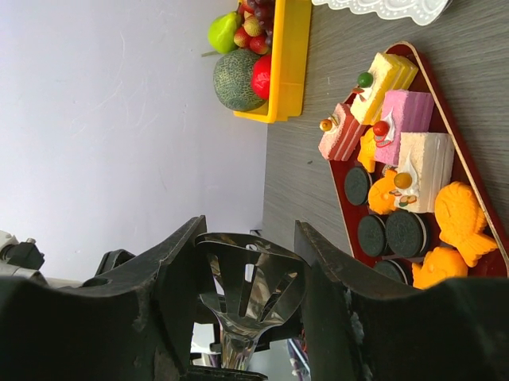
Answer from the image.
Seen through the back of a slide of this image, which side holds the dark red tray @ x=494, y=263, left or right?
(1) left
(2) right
1
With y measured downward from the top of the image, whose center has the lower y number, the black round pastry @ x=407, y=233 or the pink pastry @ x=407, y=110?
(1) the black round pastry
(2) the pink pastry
2
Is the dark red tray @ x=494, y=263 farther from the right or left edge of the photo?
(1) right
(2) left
2
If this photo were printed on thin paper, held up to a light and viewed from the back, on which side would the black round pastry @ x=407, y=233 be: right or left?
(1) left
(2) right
1
